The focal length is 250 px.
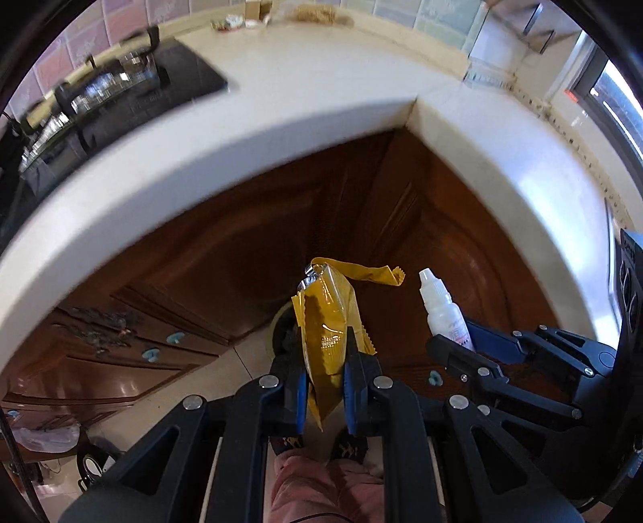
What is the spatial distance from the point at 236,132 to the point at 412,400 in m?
0.165

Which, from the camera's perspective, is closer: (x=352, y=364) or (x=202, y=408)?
(x=202, y=408)

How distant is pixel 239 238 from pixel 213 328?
29.9cm

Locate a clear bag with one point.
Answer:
[44,436]

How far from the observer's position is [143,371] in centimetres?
41.4

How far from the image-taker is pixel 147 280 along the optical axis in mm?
212

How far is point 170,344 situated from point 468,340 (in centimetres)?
46.8

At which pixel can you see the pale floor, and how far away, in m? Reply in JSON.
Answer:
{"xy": [193, 386], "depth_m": 0.703}

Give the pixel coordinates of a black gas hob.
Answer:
[120,88]

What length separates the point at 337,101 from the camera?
0.517 feet

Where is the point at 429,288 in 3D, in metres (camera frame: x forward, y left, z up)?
(0.154, -0.074, -0.011)

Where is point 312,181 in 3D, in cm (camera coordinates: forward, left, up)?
(25.3, 0.8, 9.7)

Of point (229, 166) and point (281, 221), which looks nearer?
point (229, 166)

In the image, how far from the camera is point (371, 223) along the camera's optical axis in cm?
39.5

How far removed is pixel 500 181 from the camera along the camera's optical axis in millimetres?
159

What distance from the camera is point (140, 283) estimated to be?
206mm

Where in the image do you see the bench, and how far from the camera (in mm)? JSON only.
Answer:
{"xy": [281, 93], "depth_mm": 156}

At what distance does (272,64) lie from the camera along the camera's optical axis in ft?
0.599

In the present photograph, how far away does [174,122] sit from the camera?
0.439 ft

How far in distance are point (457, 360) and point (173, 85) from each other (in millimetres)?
316

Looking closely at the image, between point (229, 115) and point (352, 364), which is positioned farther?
point (229, 115)
